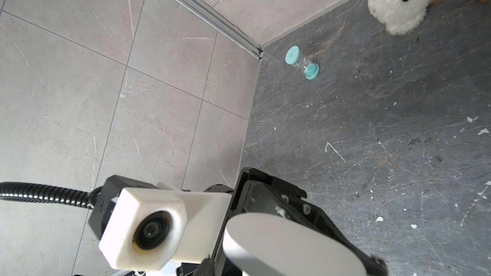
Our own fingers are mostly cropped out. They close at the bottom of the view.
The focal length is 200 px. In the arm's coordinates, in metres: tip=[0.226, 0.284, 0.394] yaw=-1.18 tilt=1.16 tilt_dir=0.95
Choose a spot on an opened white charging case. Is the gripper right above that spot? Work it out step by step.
Opened white charging case: pixel (294, 253)
Where the gripper would land: (430, 254)
Error right in the picture ≈ 0.032 m (measured parallel to the ground, though from here the point appears left of the landing spot)
Error up in the picture ≈ 0.006 m
Picture right, in the arm's axes = (cos(yaw), sin(yaw)) = (cos(-1.18), sin(-1.18)) = (0.381, -0.925)
Picture up, in the arm's axes = (-sin(yaw), cos(yaw)) = (0.925, 0.381)
Move = error right * picture right + error up * picture up = 0.032 * (0.381, -0.925) + 0.006 * (0.925, 0.381) = (0.018, -0.027) m
Goal = tip + move = (0.226, 0.284) + (0.018, -0.027) = (0.244, 0.257) m
Length of the move = sqrt(0.018^2 + (-0.027)^2) = 0.032 m
Lined up (within 0.02 m)? 0.032 >= 0.02, so no
